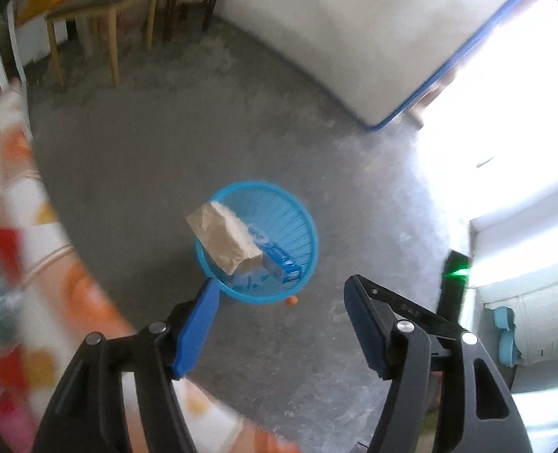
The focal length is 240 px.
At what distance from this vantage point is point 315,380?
59.1 cm

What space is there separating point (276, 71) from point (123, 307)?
117.8cm

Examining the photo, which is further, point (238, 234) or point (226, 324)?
point (226, 324)

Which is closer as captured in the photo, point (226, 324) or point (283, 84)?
point (226, 324)

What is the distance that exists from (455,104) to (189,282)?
2.473 metres

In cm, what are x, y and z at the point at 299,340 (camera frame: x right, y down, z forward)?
(5.8, 33.0, 62.0)

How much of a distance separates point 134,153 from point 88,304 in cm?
66.7

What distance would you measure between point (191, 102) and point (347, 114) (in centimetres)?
75.4

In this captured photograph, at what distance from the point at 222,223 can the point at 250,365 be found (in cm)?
39.7

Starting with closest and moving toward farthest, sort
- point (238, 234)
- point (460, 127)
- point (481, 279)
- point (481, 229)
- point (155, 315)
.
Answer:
point (238, 234), point (155, 315), point (481, 279), point (481, 229), point (460, 127)

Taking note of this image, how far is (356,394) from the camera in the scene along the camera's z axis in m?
0.615

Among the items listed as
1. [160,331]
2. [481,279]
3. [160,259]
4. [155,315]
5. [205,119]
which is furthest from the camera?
[481,279]

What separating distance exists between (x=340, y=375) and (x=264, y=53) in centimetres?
149.6

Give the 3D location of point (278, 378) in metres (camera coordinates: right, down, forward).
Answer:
(-0.003, 0.426, 0.562)

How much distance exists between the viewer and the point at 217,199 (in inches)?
18.30

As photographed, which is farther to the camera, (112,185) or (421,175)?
(421,175)

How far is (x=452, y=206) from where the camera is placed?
122.2 cm

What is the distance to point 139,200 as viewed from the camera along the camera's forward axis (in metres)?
0.592

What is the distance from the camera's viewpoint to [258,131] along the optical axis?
823 mm

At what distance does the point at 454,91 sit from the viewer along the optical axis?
143.9 centimetres

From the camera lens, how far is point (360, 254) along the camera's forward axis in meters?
0.799

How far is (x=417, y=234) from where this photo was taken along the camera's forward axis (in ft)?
3.182

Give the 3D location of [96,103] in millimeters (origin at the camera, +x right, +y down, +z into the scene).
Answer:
(-718, -477, 615)
